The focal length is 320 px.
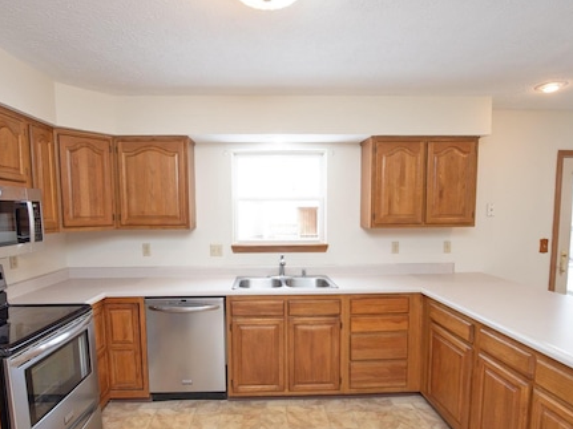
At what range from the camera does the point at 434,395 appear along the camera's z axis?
2.29 meters

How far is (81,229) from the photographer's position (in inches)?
95.3

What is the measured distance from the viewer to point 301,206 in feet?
10.00

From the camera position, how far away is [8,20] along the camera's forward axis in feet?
5.18

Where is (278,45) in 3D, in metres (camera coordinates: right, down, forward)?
(-0.05, -0.93, 1.88)

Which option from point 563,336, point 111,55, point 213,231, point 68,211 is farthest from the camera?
point 213,231

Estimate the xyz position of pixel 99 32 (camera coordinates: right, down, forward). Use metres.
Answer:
(-0.97, -0.93, 1.69)

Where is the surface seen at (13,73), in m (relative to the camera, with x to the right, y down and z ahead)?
(-1.64, -0.84, 1.92)

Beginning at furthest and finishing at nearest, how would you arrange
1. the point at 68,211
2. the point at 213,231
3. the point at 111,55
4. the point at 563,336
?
1. the point at 213,231
2. the point at 68,211
3. the point at 111,55
4. the point at 563,336

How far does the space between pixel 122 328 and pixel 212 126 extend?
1706mm

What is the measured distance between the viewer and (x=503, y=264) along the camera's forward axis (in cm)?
313

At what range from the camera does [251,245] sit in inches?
115

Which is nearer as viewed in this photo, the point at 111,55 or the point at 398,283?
the point at 111,55

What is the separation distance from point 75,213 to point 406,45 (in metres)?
2.51

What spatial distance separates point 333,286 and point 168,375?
1447 millimetres

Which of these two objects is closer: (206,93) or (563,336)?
(563,336)

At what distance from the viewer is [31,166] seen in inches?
83.1

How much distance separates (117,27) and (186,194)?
1257 millimetres

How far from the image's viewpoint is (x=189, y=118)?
260 centimetres

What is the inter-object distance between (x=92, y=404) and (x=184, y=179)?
1698 mm

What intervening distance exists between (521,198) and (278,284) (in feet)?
7.87

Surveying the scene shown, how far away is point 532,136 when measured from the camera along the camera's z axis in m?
3.15

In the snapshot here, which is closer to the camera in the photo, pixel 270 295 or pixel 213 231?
pixel 270 295
